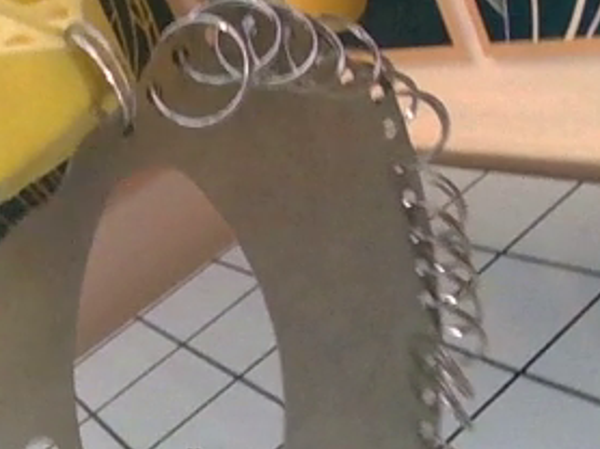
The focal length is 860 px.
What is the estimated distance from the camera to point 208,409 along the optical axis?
65.6cm

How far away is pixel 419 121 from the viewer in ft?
2.84

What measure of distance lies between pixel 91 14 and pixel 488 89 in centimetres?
62.7

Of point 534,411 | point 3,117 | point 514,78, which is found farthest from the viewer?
point 514,78

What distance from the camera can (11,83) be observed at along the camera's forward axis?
0.566 ft

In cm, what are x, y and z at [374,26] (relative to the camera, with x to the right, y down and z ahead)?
(7.0, -19.1, 84.2)

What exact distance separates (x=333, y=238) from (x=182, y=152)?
0.119 feet

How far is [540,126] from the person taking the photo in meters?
0.75

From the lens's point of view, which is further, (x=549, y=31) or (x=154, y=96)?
(x=549, y=31)

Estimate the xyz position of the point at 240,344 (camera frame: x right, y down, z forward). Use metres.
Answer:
(-0.051, 0.100, 0.718)

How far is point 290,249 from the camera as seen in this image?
0.18 meters

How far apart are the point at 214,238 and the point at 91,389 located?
9.64 inches

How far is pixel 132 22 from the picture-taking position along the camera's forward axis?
0.87 meters

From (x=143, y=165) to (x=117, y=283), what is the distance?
2.352ft

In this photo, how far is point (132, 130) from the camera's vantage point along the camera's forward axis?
0.590ft

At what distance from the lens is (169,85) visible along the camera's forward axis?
0.18m

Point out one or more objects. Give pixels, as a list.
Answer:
- keyring (445, 314)

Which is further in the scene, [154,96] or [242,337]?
[242,337]
